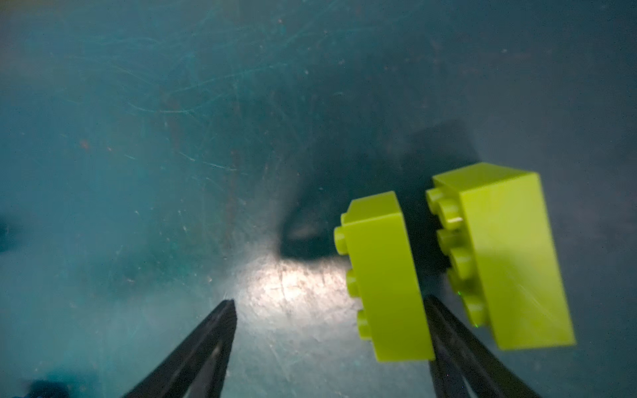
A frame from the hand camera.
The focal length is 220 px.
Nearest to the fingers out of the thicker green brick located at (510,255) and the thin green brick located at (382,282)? the thin green brick
